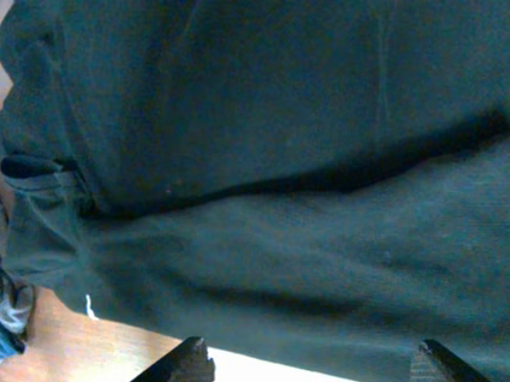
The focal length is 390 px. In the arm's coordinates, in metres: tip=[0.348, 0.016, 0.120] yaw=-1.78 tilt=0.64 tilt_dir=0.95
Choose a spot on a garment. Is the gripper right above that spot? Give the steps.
Garment: pixel (307, 172)
Where the gripper would land: (451, 247)
Error right in the image ~ -0.089 m
Error up in the image ~ 0.033 m
Image right, in the arm's axes = (cos(yaw), sin(yaw)) = (cos(-1.78), sin(-1.78)) = (-0.208, -0.978)
Image up, in the arm's axes = (-sin(yaw), cos(yaw)) = (0.978, -0.208)
Move = error right * image right + error up * image up = -0.089 * (-0.208, -0.978) + 0.033 * (0.978, -0.208) = (0.051, 0.080) m
Target = tip + move = (0.348, 0.016) + (0.051, 0.080) = (0.399, 0.096) m
Length of the move = sqrt(0.051**2 + 0.080**2) = 0.095 m
Lined up (within 0.02 m)? 0.095 >= 0.02, so no
